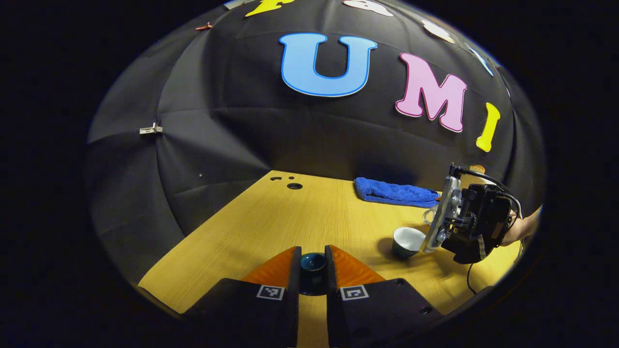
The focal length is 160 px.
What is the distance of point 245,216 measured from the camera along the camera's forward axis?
0.330 m

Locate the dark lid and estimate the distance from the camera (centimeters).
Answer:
(313, 263), 11.5 centimeters

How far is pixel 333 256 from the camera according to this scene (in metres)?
0.114

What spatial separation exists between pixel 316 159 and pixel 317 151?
4.0 cm

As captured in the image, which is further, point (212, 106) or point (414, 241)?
point (212, 106)

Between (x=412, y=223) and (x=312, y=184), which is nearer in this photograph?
(x=412, y=223)

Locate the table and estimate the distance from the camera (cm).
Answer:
[271, 227], 31.0 cm

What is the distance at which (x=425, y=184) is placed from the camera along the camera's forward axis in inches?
23.33

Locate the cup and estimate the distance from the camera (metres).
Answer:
(407, 241), 0.251 metres

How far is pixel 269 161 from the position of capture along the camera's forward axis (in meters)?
0.649

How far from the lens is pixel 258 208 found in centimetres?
38.1

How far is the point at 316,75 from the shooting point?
1.342 ft

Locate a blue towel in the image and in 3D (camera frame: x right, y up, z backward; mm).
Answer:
[394, 192], at (320, -67, -555)

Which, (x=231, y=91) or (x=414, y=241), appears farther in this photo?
(x=231, y=91)

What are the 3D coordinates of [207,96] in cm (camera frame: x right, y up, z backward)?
(-41.6, 36.3, -42.9)

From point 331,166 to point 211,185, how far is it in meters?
0.511

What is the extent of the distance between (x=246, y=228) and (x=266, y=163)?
1.373 ft

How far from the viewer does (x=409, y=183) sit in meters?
0.608

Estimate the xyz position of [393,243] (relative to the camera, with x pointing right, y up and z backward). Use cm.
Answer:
(15.6, -14.5, -24.8)

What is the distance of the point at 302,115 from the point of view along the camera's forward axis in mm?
510

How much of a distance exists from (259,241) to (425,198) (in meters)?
0.576

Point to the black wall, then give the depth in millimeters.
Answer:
[217, 121], 506 millimeters
